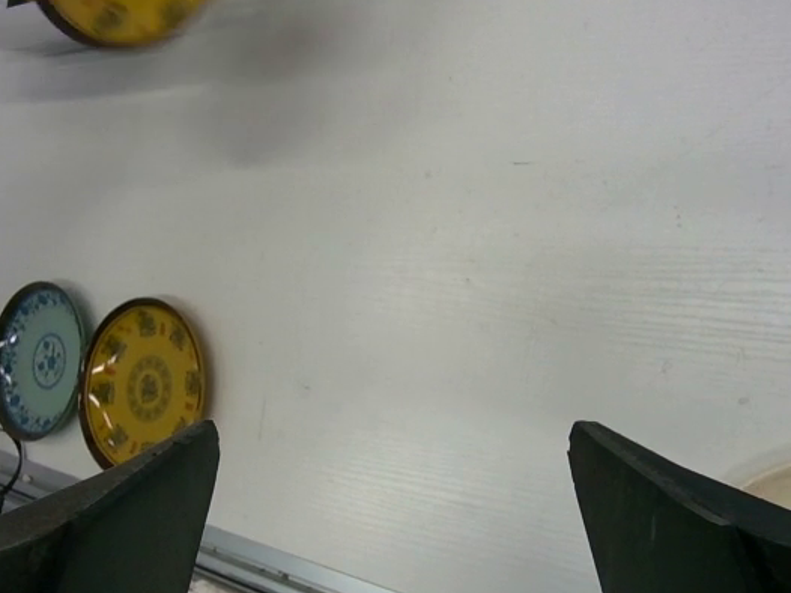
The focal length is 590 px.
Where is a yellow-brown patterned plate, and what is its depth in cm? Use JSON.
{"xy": [142, 383], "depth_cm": 48.9}
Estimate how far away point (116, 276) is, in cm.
52.3
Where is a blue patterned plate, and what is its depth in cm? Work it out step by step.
Position in the image: (38, 334)
Edge pixels: (23, 438), (47, 283)
Size in the image = sqrt((47 - 23)^2 + (438 - 283)^2) = 157 px
Actual size: about 14.7 cm
Distance = focal length * actual size / size in the image = 590 * 14.7 / 157 = 55.2 cm
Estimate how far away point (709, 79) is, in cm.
30.9
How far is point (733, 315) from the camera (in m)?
0.294
